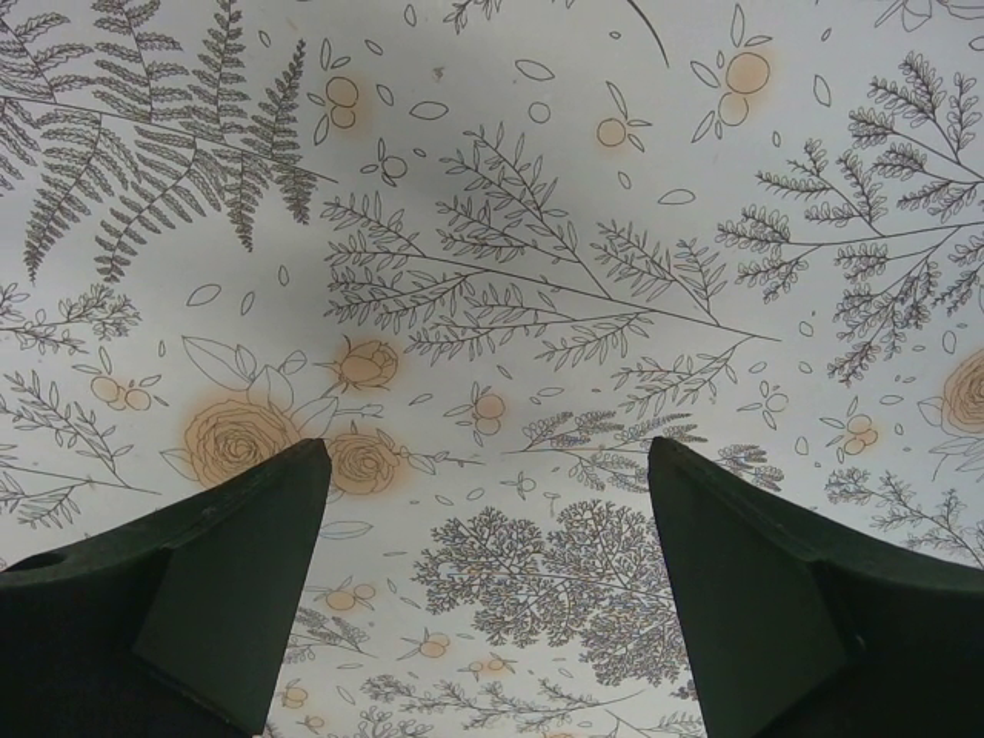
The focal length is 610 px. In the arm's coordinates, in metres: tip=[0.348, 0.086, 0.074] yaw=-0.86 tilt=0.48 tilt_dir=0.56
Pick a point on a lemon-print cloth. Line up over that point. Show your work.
Lemon-print cloth: at (483, 245)
Spot straight below the gripper: (475, 361)
Error right in the image ~ 0.003 m
Error up in the image ~ 0.040 m
Image right, in the arm's axes = (cos(yaw), sin(yaw)) = (cos(-0.86), sin(-0.86)) = (0.652, -0.758)
Image up, in the arm's axes = (-sin(yaw), cos(yaw)) = (0.758, 0.652)
Move = error right * image right + error up * image up = 0.003 * (0.652, -0.758) + 0.040 * (0.758, 0.652) = (0.032, 0.024) m
New position = tip + move = (0.348, 0.086) + (0.032, 0.024) = (0.380, 0.110) m
Length of the move = sqrt(0.032**2 + 0.024**2) = 0.040 m
Already lined up (within 0.02 m)? 0.040 >= 0.02, so no
